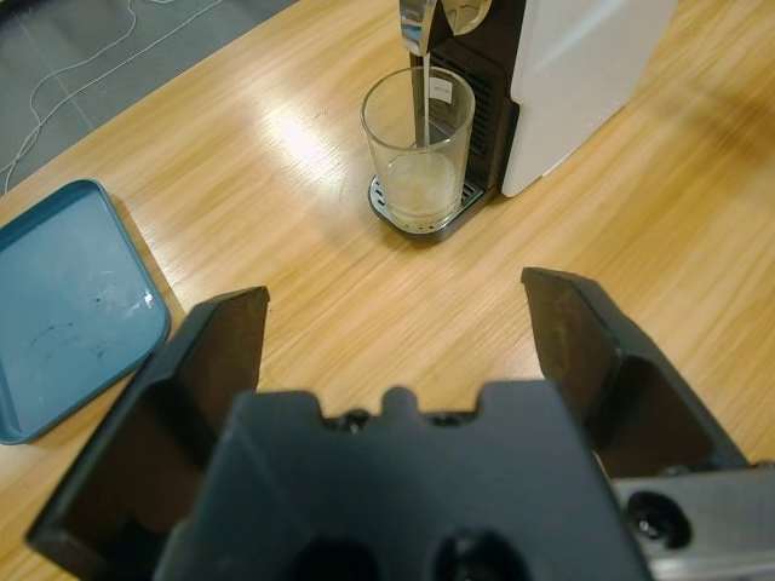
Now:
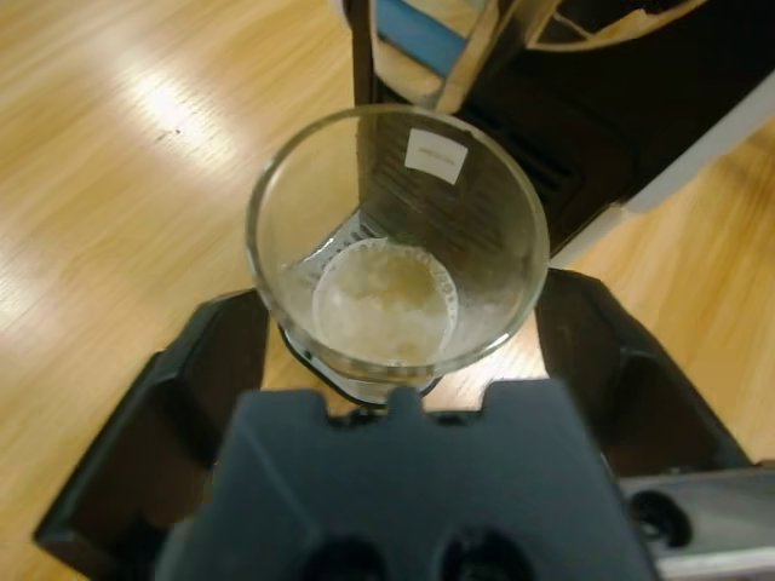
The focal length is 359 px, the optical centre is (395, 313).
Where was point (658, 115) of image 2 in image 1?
[500, 56]
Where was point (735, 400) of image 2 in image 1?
[667, 266]
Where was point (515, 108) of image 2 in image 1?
[464, 65]
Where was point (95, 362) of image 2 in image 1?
[280, 219]
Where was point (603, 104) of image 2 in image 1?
[486, 56]
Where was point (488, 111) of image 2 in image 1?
[456, 69]
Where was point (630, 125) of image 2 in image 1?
[495, 62]
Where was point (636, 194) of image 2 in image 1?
[508, 92]
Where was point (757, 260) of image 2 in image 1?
[713, 182]
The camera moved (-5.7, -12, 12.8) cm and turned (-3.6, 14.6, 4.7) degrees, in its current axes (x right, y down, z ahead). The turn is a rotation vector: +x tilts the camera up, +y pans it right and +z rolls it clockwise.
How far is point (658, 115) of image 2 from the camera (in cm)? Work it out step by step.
Same point in image 1: (500, 56)
Lens distortion: small
Corrected for the turn = (500, 56) rotated by (3.6, -14.6, -4.7) degrees = (386, 26)
Shift in x = 386 - 658 = -272 px
Pixels from centre = 386 - 395 = -9 px
Depth = (focal length · move right - pixels from centre · move ahead) / shift = (359 · (-5.7) - (-9) · 12.8) / (-272) = (-2046.3 - (-115.2)) / (-272) = -1931.1 / (-272) = 7.1 cm
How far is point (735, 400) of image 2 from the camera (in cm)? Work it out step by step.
Same point in image 1: (667, 266)
Lens distortion: small
Corrected for the turn = (667, 266) rotated by (3.6, -14.6, -4.7) degrees = (541, 235)
Shift in x = 541 - 735 = -194 px
Pixels from centre = 541 - 395 = 146 px
Depth = (focal length · move right - pixels from centre · move ahead) / shift = (359 · (-5.7) - 146 · 12.8) / (-194) = (-2046.3 - 1868.8) / (-194) = -3915.1 / (-194) = 20.2 cm
